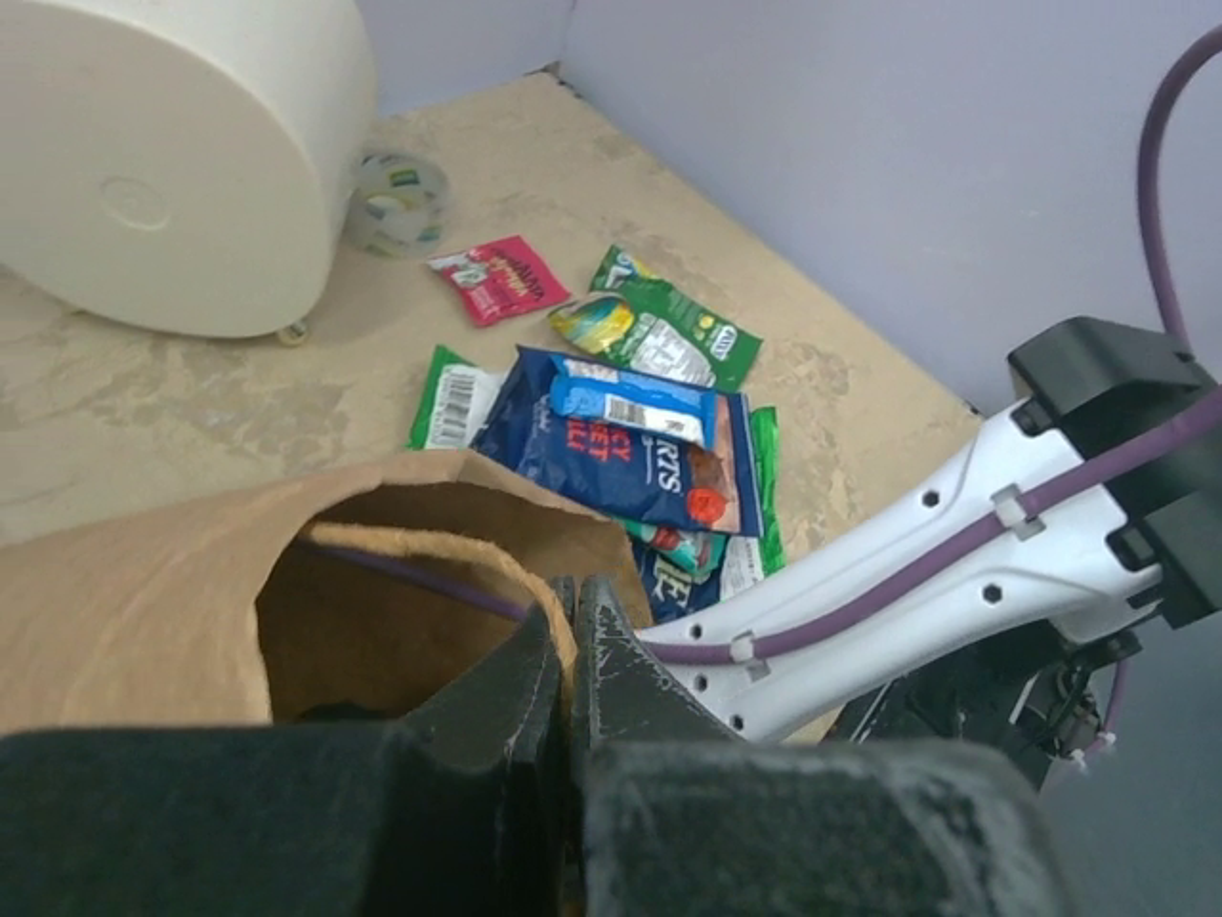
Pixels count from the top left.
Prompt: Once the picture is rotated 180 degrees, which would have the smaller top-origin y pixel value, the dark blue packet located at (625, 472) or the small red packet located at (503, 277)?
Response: the dark blue packet

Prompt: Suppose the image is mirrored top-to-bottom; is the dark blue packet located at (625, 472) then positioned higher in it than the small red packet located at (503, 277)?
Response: yes

